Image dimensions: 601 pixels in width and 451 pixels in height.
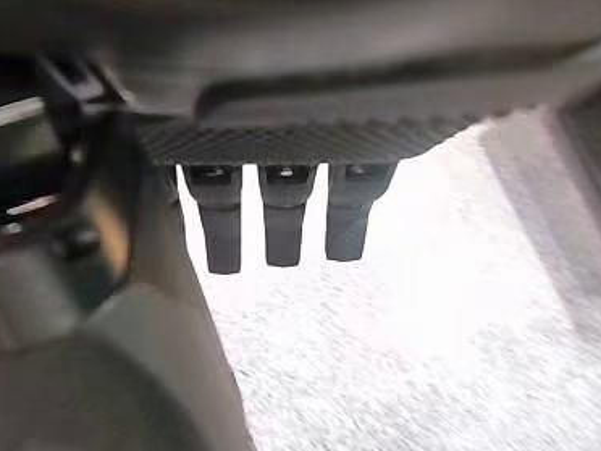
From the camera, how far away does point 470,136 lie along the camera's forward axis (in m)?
0.780

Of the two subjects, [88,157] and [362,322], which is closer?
[88,157]

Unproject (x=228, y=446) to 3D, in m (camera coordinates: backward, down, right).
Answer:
(-0.067, 0.033, -0.011)

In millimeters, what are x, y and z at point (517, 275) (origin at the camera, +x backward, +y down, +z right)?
(-690, 70, 289)

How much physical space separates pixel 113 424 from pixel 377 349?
0.562 metres

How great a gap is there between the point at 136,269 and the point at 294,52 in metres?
0.028

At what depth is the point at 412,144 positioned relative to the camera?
7.6 cm

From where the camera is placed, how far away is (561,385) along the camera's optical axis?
0.632 m

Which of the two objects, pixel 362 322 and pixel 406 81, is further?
pixel 362 322

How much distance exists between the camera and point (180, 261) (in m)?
0.061

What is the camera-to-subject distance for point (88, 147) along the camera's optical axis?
0.052 meters

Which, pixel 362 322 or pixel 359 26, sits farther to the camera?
pixel 362 322

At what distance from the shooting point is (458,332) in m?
0.629

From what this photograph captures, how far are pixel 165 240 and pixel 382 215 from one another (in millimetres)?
632

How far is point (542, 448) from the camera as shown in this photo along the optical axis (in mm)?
588

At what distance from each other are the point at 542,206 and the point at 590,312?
0.163m

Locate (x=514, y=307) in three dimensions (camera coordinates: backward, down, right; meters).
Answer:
(-0.666, 0.110, 0.278)

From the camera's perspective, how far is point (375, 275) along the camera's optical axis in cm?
63.5

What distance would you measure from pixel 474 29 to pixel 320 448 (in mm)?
542

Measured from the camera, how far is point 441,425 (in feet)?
1.867

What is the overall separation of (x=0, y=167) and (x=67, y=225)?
0.014 metres
